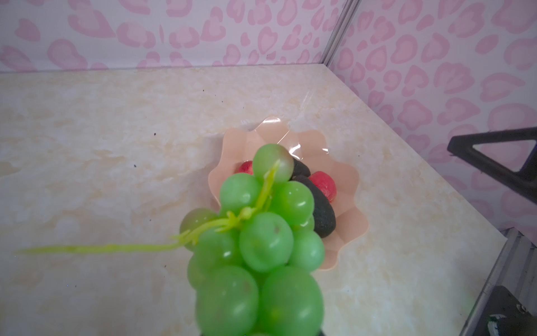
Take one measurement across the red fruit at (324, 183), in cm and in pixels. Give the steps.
Physical span: about 4.7 cm
Edge pixels: (315, 172), (335, 195)
Span in pixels = sqrt((335 - 315)^2 + (195 - 172)^2) = 30 px
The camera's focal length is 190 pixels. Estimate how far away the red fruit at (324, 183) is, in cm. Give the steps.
Depth = focal length * physical span / span in pixels = 190 * 4.7 / 30 = 29.8 cm
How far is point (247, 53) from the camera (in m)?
0.594
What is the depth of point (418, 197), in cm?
44.3
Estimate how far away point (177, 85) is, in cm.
44.8
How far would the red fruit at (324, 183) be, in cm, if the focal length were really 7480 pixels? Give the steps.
Depth = focal length * physical span / span in pixels = 7480 * 4.7 / 30 = 1171.9 cm
